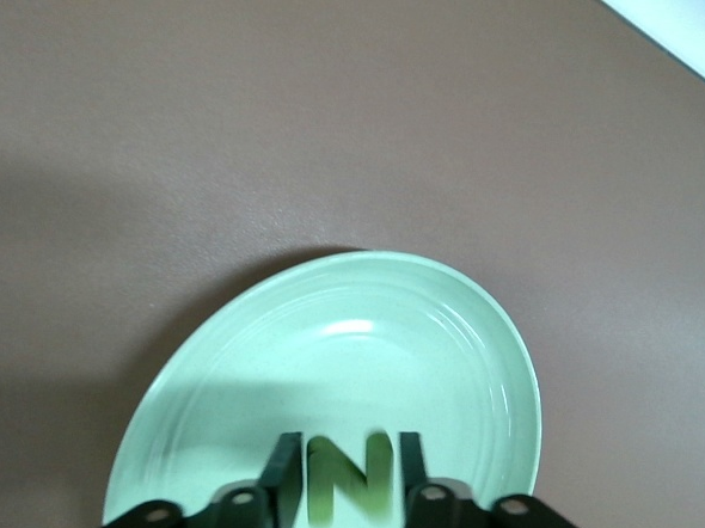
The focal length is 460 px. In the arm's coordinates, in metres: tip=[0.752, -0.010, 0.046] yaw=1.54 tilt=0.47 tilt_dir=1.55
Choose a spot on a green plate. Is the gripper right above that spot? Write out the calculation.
Green plate: pixel (354, 323)
Spot straight below the gripper: (349, 456)
Gap right in the picture ≈ 0.020 m
Gap up in the picture ≈ 0.041 m
Picture right, in the arm's axes = (cos(yaw), sin(yaw)) = (cos(1.54), sin(1.54)) = (0.031, 1.000)
Picture up, in the arm's axes = (-sin(yaw), cos(yaw)) = (-1.000, 0.031)
Move = gap right · picture right + gap up · picture up = 0.020 · (0.031, 1.000) + 0.041 · (-1.000, 0.031) = (-0.040, 0.021) m
Target = tip + move = (0.752, -0.010) + (-0.040, 0.021) = (0.712, 0.011) m
Distance to move = √((-0.040)² + 0.021²) = 0.045 m
Lined up (within 0.02 m)? 0.045 ≥ 0.02, so no
